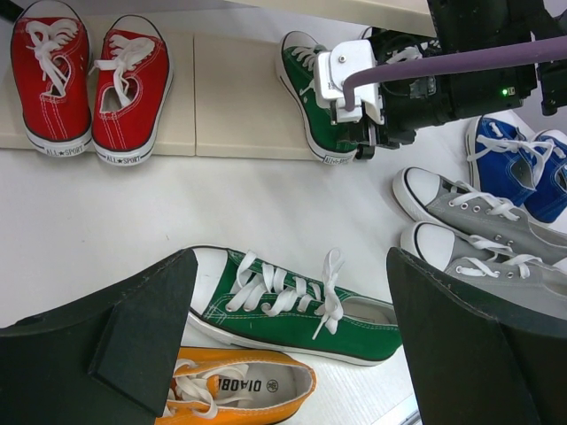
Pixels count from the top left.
To line up the gripper with the grey shoe @ (x=436, y=199), which way, left or right, should the gripper be moved in the camera's view?
(A) right
(B) left
Answer:
A
To grab the green shoe @ (x=330, y=145) from the side while staying clear of the grey shoe @ (x=436, y=199), approach from its right or left side, camera's view?
(A) left
(B) right
Answer:
A
Suppose the white toe cap @ (x=422, y=181) is rotated so it points at the green shoe @ (x=330, y=145). Does it then point left or right in the camera's view?
(A) left
(B) right
Answer:
A
To make more packing room between the gripper and the white toe cap @ (x=422, y=181), which direction should the white toe cap @ (x=422, y=181) be pushed, as seen from the camera, right or left?
(A) right
(B) left
Answer:
A
